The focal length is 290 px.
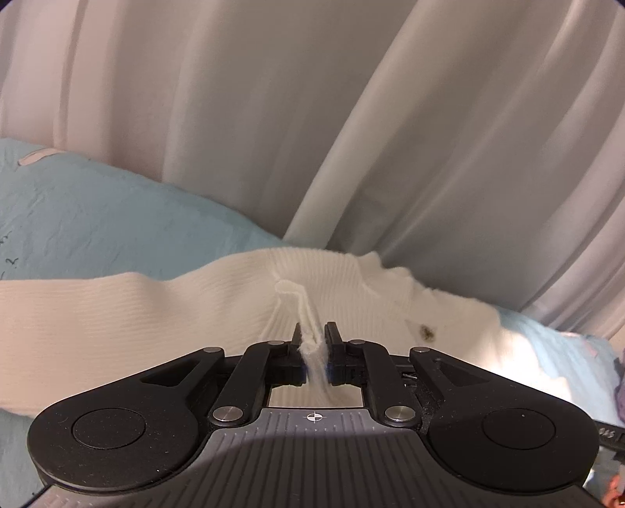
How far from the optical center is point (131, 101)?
26.5cm

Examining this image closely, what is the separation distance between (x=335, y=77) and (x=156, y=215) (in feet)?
0.742

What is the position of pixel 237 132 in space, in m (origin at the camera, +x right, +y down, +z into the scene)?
(-0.081, -0.138, 0.289)

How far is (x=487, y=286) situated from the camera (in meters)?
0.438

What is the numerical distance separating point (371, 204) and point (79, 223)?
0.327 meters

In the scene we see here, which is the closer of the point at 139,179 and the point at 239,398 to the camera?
the point at 239,398

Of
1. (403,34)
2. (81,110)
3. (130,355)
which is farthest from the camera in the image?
(81,110)

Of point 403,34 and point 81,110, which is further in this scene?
point 81,110

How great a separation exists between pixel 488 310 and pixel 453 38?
0.297 m

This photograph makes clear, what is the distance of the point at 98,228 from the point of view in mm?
210

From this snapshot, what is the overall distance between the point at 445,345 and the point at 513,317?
209 millimetres

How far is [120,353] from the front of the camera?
0.138 meters

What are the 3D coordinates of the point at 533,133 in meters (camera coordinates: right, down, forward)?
(0.277, -0.158, 0.261)

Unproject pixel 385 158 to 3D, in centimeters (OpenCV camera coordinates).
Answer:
(8.3, -11.5, 31.1)

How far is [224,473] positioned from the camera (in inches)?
1.66

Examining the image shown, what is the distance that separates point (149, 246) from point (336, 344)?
0.191 m

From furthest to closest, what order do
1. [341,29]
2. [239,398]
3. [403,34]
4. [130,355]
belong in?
[341,29], [403,34], [130,355], [239,398]

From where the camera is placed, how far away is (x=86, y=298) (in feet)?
0.495

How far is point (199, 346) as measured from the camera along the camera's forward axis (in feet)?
0.544

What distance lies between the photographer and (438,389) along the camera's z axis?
2.69 inches

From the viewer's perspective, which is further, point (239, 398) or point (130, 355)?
point (130, 355)

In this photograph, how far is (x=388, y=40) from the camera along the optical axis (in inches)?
8.90

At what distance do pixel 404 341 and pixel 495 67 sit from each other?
1.016 feet
